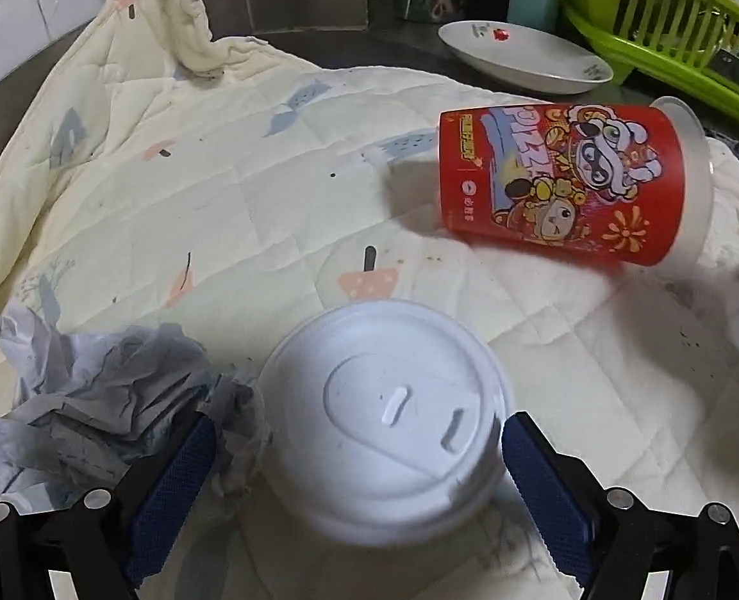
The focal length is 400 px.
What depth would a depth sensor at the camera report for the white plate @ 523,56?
Approximately 35.8 centimetres
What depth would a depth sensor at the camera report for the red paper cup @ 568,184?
Approximately 13.4 centimetres
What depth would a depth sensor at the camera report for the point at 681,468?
Approximately 11.4 centimetres
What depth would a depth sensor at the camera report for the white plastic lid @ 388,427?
Approximately 11.6 centimetres
